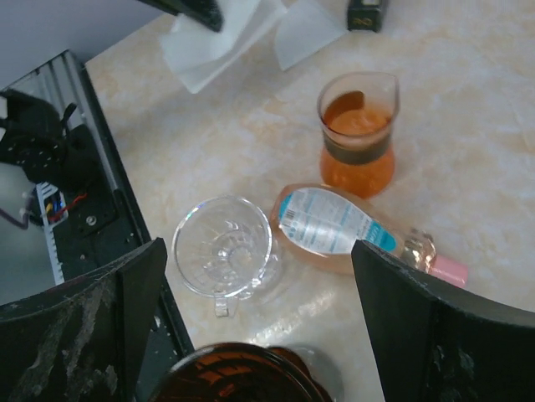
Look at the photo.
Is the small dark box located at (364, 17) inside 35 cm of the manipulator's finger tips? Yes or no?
no
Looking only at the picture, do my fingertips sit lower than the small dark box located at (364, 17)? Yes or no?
yes
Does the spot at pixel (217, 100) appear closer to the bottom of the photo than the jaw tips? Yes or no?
no
